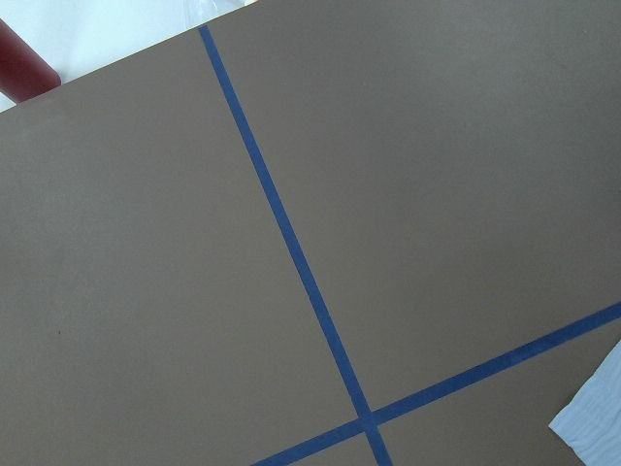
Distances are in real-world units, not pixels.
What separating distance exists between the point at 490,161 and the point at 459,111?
5.4cm

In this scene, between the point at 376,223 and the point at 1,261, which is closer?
the point at 376,223

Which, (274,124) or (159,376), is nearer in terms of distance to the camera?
(159,376)

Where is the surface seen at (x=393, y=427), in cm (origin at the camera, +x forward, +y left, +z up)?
(33.0, -6.0, -14.0)

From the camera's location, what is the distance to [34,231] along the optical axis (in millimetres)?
412

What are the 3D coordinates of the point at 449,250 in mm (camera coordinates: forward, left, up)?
(362, -111, -12)

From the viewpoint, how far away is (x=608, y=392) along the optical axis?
32.0 cm

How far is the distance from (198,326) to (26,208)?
0.677 ft

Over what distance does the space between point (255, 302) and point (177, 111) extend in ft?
0.661

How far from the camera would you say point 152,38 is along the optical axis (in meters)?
0.567

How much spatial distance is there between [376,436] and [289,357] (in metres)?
0.086

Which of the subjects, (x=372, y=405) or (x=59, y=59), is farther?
(x=59, y=59)

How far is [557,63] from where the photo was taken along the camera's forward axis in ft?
1.305

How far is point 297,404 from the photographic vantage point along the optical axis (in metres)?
0.343

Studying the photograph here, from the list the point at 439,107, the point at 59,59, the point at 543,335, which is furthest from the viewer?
the point at 59,59

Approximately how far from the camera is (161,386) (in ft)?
1.177

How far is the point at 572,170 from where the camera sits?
0.369 m

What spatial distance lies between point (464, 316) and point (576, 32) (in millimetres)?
279

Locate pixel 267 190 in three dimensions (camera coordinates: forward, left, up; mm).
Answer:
(396, 38, 39)

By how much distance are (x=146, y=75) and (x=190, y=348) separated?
10.68 inches

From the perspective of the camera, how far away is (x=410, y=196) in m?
0.379

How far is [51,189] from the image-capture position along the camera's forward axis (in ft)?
1.386

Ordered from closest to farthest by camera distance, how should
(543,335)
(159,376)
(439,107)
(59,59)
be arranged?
(543,335) < (159,376) < (439,107) < (59,59)
